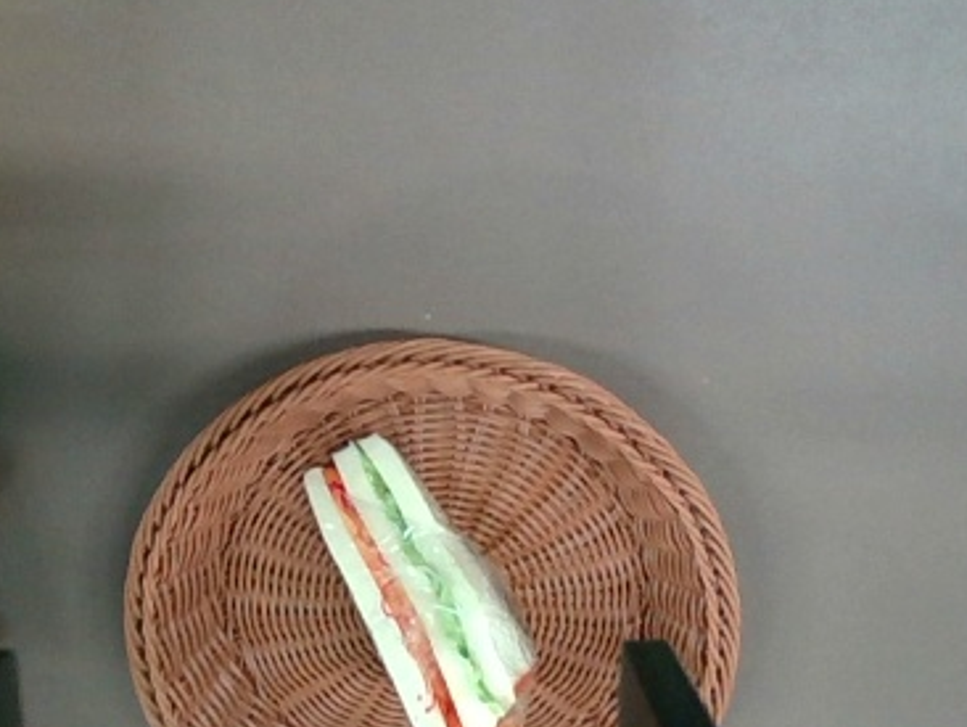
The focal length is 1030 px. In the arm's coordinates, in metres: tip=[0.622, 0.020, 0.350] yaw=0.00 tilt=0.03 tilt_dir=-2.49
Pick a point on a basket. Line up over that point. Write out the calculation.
Basket: pixel (273, 709)
Going straight down, the gripper lands at: (444, 290)
Gap right in the image ≈ -0.095 m
Gap up in the image ≈ -0.226 m
Image right, in the arm's axes = (cos(yaw), sin(yaw)) = (cos(0.00), sin(0.00)) = (1.000, 0.000)
Image up, in the arm's axes = (-sin(yaw), cos(yaw)) = (0.000, 1.000)
Move = gap right × image right + gap up × image up = -0.095 × (1.000, 0.000) + (-0.226) × (0.000, 1.000) = (-0.095, -0.226) m
Target = tip + move = (0.622, 0.020) + (-0.095, -0.226) = (0.527, -0.206) m
Length of the move = √((-0.095)² + (-0.226)²) = 0.245 m
Lined up already (within 0.02 m)? 0.245 ≥ 0.02, so no
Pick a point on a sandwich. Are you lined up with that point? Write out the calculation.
Sandwich: pixel (455, 646)
Going straight down, the gripper lands at: (444, 290)
Gap right in the image ≈ 0.006 m
Gap up in the image ≈ -0.133 m
Image right, in the arm's axes = (cos(yaw), sin(yaw)) = (cos(0.00), sin(0.00)) = (1.000, 0.000)
Image up, in the arm's axes = (-sin(yaw), cos(yaw)) = (0.000, 1.000)
Move = gap right × image right + gap up × image up = 0.006 × (1.000, 0.000) + (-0.133) × (0.000, 1.000) = (0.006, -0.133) m
Target = tip + move = (0.622, 0.020) + (0.006, -0.133) = (0.628, -0.113) m
Length of the move = √(0.006² + (-0.133)²) = 0.133 m
Lined up (within 0.02 m)? 0.133 ≥ 0.02, so no
